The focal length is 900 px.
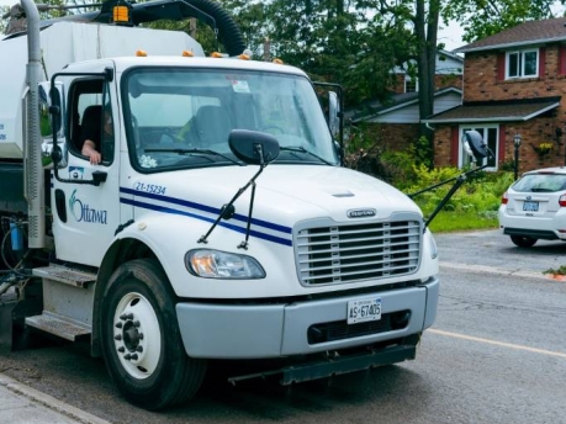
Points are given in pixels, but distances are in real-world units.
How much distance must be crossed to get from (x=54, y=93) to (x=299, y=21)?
37069 millimetres

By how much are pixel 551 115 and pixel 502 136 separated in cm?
208

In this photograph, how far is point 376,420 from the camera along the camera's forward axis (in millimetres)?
6048

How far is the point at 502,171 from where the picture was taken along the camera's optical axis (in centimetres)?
3605

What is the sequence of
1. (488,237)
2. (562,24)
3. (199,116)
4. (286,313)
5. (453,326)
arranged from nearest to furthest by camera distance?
(286,313)
(199,116)
(453,326)
(488,237)
(562,24)

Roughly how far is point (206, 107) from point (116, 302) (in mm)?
1626

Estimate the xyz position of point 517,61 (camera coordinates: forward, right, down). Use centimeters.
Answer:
(3830, 973, -629)

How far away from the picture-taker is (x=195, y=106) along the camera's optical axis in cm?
675

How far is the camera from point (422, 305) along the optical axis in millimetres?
6402

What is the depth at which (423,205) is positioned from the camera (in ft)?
88.4

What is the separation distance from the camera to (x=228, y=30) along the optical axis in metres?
9.51

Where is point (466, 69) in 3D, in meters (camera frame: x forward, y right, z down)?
(40.57, 8.11, -6.31)

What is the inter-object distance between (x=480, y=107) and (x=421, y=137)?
3.65 metres

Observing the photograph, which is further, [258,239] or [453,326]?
[453,326]

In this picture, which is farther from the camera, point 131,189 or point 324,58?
point 324,58

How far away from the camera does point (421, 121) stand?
42.8 meters

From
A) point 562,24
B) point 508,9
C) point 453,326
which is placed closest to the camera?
point 453,326

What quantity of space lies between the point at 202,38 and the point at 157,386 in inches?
232

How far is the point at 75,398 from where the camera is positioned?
6506mm

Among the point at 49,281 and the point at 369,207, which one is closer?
the point at 369,207

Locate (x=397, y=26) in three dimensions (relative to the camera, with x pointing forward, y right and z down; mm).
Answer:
(43389, 5440, -8836)

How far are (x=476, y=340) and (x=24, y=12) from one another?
534cm

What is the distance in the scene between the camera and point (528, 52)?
124 ft
